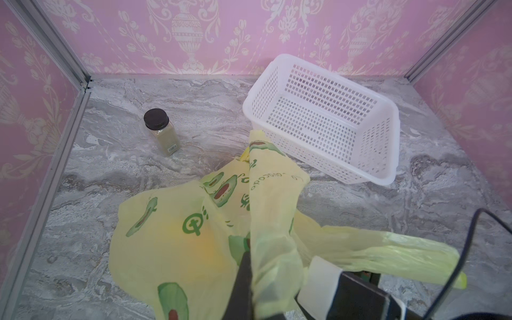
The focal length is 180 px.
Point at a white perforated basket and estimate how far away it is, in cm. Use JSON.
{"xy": [329, 121], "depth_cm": 54.8}
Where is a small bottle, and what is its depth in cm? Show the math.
Position in the image: (157, 121)
Edge pixels: (149, 110), (177, 150)
Span in pixels = sqrt((177 - 149)^2 + (150 - 110)^2) = 49 px
Real span: about 10.4 cm
Distance from the camera = focal length * real span / span in pixels = 180 * 10.4 / 49 = 38.2 cm
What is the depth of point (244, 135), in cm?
49.0
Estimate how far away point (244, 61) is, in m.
0.59
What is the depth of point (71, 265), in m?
0.31
